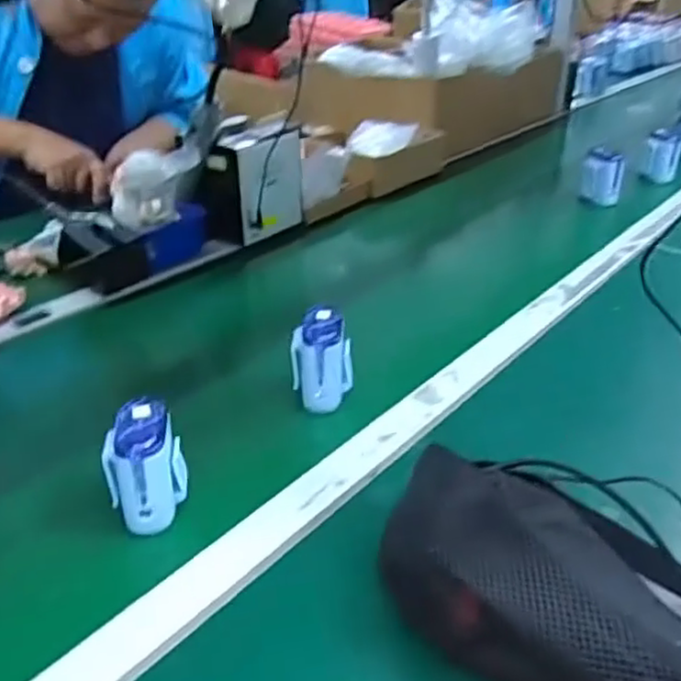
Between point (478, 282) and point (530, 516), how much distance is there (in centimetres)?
108.6

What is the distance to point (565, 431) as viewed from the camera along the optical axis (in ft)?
2.903

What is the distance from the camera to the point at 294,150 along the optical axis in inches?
38.99

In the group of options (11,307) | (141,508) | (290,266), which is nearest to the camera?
(141,508)

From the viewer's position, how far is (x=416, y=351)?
1.374m

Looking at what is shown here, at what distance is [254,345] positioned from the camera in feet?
3.343

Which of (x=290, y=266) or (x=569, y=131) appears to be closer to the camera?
(x=290, y=266)

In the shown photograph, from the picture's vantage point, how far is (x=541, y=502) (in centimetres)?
48.3

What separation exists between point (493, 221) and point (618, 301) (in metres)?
0.701

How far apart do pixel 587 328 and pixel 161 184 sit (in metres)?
0.570

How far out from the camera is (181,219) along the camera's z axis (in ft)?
3.093

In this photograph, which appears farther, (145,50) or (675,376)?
(145,50)

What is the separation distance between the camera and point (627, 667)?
14.71 inches

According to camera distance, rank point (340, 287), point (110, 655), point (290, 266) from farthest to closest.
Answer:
point (340, 287)
point (290, 266)
point (110, 655)

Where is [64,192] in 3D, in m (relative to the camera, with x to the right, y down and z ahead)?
(-0.444, -0.239, 1.141)

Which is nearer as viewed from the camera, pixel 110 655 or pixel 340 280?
pixel 110 655

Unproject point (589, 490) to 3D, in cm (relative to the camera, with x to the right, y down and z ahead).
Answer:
(17.7, 10.7, 50.4)

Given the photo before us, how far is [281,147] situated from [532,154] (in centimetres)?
88.1

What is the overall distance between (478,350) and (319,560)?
355 mm

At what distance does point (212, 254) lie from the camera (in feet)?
3.226

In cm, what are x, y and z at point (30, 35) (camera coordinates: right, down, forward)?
(-47.8, -47.1, 109.4)

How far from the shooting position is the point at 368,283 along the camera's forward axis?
1.271 metres

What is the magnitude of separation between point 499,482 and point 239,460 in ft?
1.928
